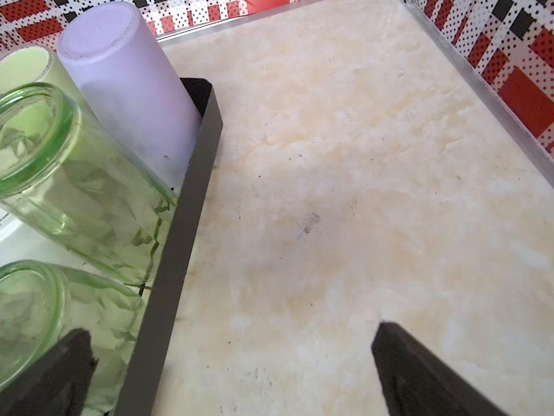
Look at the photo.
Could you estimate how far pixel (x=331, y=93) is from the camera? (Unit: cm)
35.6 centimeters
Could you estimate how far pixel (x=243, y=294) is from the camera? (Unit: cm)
25.7 centimeters
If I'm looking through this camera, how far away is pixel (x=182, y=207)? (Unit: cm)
22.4 centimeters
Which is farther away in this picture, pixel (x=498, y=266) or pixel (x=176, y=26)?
pixel (x=176, y=26)
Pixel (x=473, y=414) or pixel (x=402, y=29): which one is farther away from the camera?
pixel (x=402, y=29)
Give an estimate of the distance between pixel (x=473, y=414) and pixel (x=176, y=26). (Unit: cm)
54.2 centimeters
